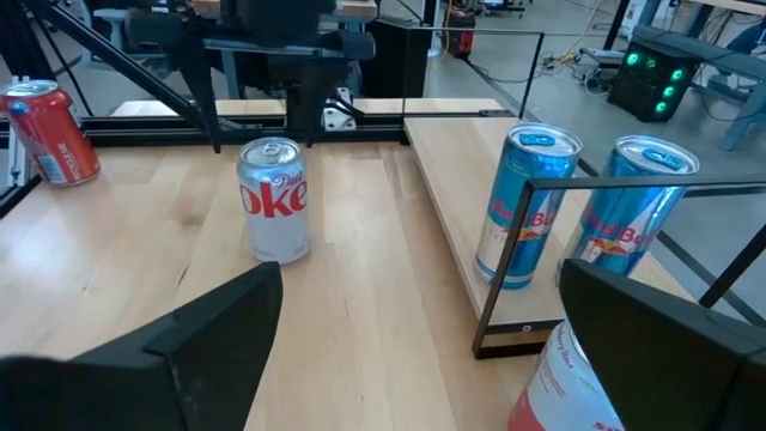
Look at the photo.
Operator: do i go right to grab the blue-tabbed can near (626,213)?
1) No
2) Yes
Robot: 2)
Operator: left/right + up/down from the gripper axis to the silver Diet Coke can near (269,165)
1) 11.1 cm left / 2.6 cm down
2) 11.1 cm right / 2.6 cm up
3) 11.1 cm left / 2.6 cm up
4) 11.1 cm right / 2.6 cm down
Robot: 1)
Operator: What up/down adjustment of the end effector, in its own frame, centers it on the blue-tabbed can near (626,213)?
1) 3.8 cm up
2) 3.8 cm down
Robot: 2)
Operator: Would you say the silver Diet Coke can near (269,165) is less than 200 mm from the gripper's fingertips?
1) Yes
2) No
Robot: 2)
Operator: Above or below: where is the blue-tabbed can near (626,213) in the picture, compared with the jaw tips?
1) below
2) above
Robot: 2)
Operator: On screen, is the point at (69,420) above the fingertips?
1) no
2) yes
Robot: 1)
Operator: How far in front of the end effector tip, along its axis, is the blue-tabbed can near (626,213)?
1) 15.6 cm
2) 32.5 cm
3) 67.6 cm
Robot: 1)
